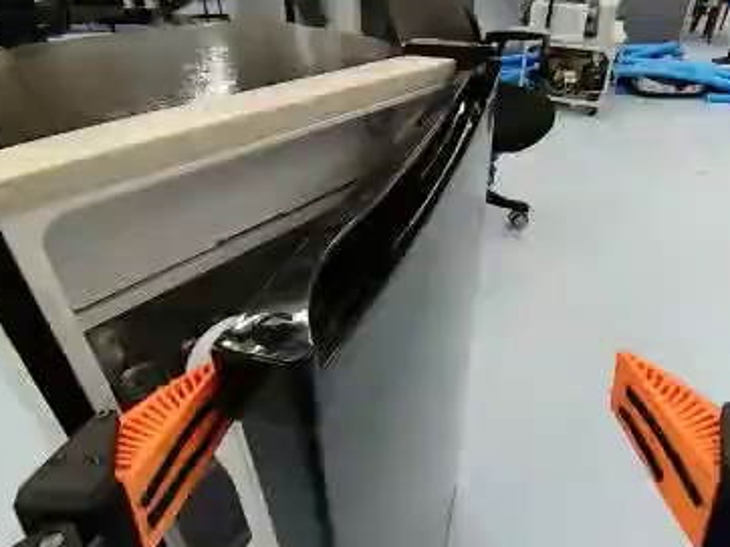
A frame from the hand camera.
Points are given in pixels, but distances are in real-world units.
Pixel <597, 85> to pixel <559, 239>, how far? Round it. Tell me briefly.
Close to 176 centimeters.

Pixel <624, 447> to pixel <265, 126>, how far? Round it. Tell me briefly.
Close to 100 centimeters.

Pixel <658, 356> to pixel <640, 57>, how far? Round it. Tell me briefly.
Close to 304 centimeters.

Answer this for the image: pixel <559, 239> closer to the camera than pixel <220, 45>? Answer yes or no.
no

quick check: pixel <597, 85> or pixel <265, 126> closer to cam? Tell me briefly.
Pixel <265, 126>.

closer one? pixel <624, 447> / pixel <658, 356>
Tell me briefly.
The closer one is pixel <624, 447>.

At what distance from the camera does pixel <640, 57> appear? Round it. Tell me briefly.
Estimated at 328 centimeters.

